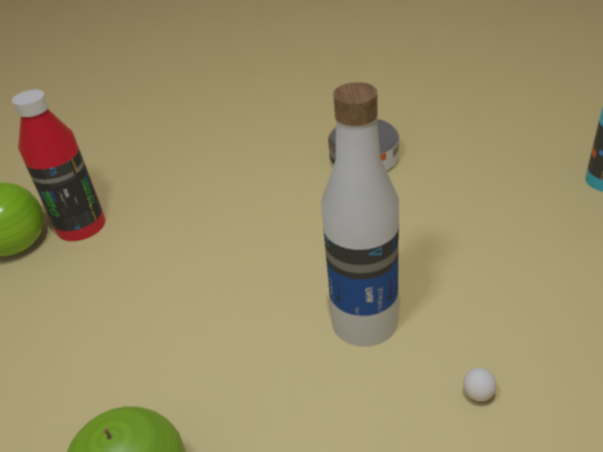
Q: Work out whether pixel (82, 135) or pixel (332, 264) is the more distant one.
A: pixel (82, 135)
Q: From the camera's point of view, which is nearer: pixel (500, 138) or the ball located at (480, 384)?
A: ball located at (480, 384)
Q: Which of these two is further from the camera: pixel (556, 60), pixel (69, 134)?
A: pixel (556, 60)
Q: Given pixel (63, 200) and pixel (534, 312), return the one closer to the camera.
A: pixel (534, 312)
